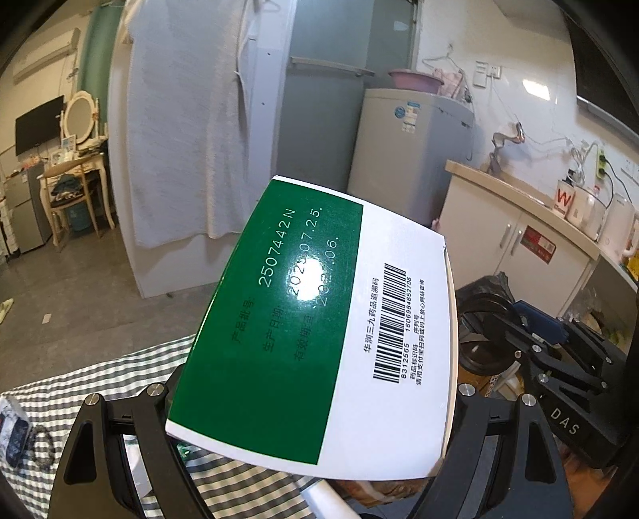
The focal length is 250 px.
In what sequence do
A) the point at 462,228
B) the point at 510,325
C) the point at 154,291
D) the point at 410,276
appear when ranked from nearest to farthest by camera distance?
1. the point at 410,276
2. the point at 510,325
3. the point at 462,228
4. the point at 154,291

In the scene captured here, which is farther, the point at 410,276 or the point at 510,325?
the point at 510,325

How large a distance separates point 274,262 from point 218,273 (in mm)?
1245

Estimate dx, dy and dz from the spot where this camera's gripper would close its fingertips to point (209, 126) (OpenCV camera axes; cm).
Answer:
(-39.2, -60.7, 64.3)

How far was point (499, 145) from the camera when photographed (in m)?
0.813

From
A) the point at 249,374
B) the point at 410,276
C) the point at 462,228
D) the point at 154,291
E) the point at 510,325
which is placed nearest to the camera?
the point at 249,374

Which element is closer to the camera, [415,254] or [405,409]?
[405,409]

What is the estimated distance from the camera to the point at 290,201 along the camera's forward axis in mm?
88

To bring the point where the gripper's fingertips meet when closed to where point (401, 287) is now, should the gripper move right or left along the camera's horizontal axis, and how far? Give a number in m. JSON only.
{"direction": "right", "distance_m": 0.031}

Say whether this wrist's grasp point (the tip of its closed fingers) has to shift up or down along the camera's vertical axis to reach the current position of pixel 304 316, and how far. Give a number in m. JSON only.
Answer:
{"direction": "up", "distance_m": 0.022}

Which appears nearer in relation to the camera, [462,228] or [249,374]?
[249,374]

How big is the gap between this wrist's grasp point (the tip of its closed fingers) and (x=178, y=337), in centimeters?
100.9

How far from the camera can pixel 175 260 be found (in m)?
1.059

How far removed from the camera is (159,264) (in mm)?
1017

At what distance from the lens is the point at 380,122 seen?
0.981 meters

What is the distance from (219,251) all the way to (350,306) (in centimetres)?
118.4

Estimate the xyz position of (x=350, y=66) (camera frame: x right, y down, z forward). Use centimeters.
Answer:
(20.6, -106.1, 91.5)

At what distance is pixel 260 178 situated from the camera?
1.092 meters

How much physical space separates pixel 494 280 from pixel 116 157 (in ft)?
4.956

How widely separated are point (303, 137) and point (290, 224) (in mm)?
1196

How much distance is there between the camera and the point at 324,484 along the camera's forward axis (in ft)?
0.710

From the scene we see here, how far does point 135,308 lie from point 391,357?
1.316m

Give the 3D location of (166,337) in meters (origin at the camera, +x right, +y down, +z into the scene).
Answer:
(-0.625, 0.276, 0.920)

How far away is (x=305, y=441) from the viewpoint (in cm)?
5.4

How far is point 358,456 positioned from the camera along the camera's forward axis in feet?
0.175

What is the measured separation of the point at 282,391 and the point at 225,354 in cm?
1.8

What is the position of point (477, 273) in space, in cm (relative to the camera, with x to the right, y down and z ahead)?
(68.8, -0.3, 85.0)
